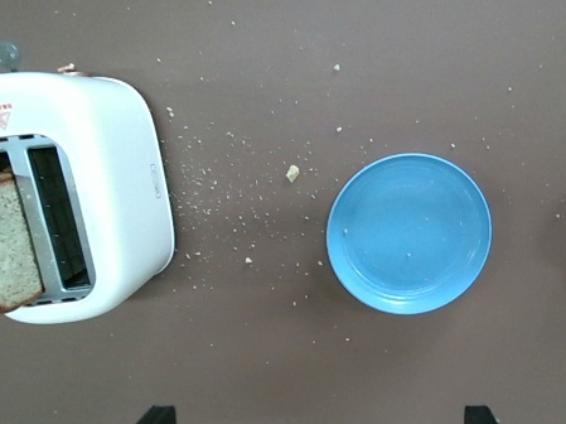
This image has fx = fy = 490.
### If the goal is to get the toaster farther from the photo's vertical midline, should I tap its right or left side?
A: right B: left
A

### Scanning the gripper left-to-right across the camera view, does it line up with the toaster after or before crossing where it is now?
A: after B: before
B

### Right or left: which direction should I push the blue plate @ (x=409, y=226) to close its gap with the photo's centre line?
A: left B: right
A

